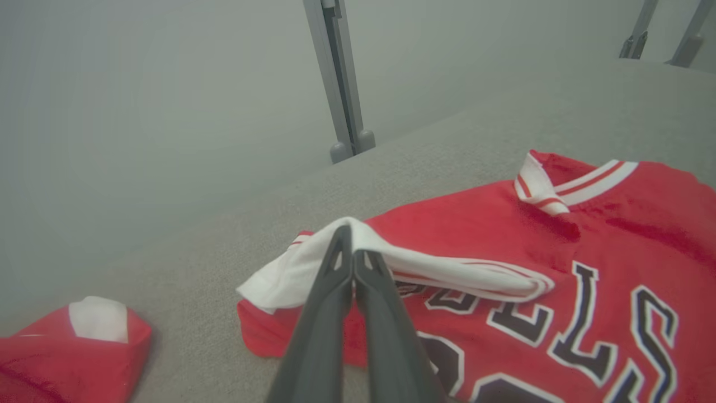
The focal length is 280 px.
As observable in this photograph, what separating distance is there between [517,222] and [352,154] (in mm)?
536

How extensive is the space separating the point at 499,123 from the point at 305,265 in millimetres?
323

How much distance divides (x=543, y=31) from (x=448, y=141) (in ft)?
2.00

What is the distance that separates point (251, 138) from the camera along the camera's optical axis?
0.53m

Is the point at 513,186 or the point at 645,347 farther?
the point at 513,186

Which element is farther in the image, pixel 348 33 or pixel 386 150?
pixel 348 33

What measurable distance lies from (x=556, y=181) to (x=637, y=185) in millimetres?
49

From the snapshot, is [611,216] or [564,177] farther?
[564,177]

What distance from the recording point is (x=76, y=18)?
13.19 inches

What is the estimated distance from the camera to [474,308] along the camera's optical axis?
0.434ft

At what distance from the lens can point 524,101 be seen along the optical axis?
1.254ft

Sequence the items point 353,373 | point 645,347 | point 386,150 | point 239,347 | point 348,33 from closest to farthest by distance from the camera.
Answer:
point 645,347 < point 353,373 < point 239,347 < point 386,150 < point 348,33

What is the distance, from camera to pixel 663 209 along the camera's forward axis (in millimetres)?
160

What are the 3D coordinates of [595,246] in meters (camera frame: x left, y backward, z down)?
(-0.134, -0.150, 0.029)

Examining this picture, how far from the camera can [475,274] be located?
0.12 meters

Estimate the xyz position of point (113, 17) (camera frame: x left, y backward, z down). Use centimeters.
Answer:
(32.6, -35.2, -23.9)

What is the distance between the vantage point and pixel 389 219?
0.647 ft

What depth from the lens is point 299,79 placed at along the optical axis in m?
0.51

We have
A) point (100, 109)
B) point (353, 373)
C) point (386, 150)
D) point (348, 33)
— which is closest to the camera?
point (353, 373)

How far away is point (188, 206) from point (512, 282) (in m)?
0.59

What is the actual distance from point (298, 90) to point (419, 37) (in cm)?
27.1

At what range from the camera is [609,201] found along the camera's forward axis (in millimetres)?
172

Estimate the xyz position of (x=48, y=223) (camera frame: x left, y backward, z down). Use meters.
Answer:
(0.533, -0.451, 0.049)
